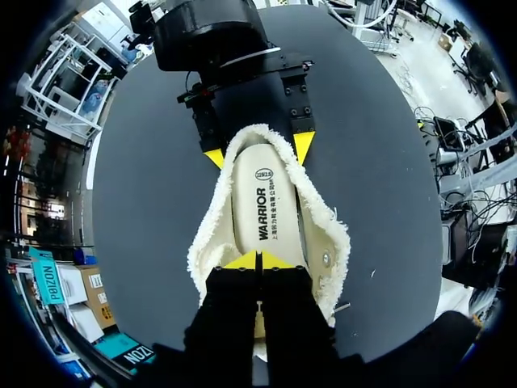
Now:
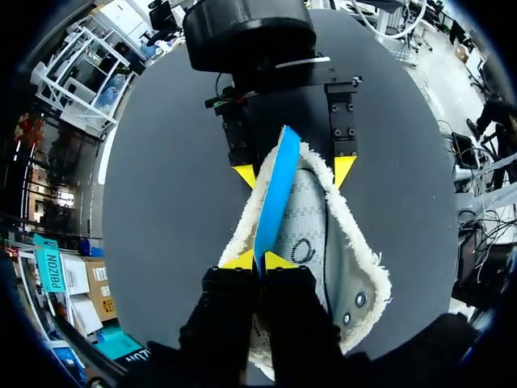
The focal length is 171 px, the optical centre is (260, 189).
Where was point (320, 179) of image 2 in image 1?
[280, 153]
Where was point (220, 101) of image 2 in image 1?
[190, 95]
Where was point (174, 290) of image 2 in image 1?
[161, 277]
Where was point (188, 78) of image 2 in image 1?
[163, 78]
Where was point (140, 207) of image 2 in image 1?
[126, 202]
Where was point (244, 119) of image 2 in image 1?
[208, 108]
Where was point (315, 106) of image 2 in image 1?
[277, 92]
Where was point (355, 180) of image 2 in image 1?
[318, 155]
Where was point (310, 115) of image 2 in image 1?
[272, 100]
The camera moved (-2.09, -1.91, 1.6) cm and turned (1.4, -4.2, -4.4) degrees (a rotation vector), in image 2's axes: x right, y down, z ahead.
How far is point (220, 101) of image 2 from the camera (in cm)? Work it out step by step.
In image 1: (190, 95)
Lens distortion: too large to triangulate
Depth by eye: about 13.3 cm
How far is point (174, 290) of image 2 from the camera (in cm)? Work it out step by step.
In image 1: (161, 277)
Lens distortion: too large to triangulate
Depth by eye: about 19.3 cm
